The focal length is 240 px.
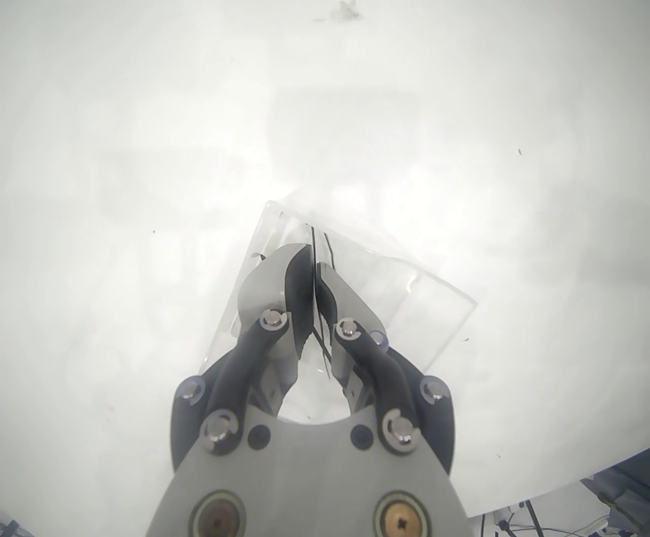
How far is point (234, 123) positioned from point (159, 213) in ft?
0.20

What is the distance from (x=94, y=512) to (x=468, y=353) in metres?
0.39

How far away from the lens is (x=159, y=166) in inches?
4.71

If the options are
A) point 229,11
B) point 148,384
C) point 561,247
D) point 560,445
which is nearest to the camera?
point 229,11

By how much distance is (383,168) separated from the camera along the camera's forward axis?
122 mm

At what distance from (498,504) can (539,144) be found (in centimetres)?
32.3

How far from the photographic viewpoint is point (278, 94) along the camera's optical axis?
0.11 meters

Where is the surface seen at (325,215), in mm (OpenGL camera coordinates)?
(5, 28, -129)

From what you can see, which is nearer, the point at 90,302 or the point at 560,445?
the point at 90,302

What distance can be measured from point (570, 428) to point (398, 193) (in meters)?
0.26

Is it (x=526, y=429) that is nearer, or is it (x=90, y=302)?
(x=90, y=302)

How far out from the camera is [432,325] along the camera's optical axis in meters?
0.15

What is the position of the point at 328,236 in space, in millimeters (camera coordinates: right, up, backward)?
(7, 17, -132)

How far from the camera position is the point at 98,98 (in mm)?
109

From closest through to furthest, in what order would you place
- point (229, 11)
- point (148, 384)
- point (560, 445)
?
1. point (229, 11)
2. point (148, 384)
3. point (560, 445)

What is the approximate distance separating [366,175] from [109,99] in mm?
131

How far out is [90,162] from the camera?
118 millimetres

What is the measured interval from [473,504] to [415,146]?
32.5 cm

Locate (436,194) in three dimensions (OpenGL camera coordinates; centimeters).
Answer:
(6.4, 3.9, -12.6)

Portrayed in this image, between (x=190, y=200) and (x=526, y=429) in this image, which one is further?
(x=526, y=429)

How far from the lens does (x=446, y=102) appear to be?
0.11 m

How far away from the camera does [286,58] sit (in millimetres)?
106

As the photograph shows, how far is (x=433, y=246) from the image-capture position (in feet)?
0.44
